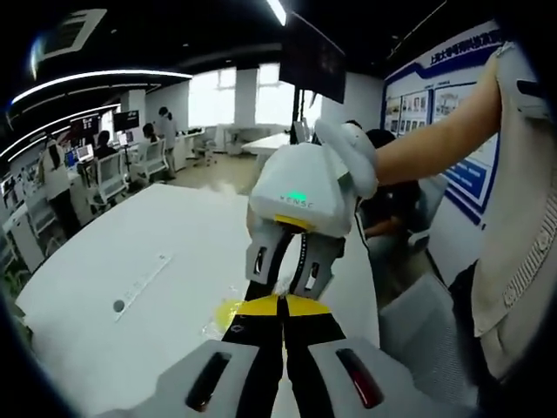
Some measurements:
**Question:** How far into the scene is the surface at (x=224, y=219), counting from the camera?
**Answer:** 26 in, roughly.

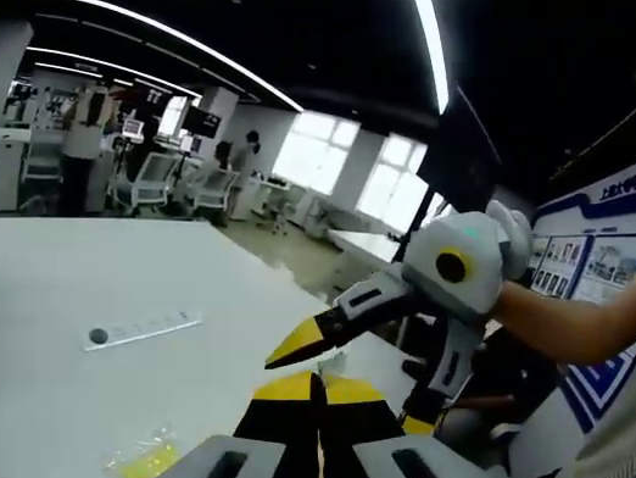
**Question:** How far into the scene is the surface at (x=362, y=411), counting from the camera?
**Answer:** 3 in, roughly.

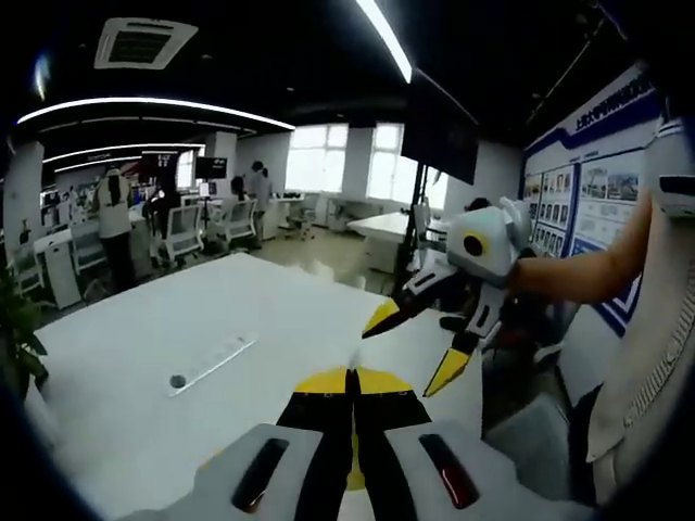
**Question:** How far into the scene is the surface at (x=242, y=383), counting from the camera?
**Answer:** 15 in, roughly.

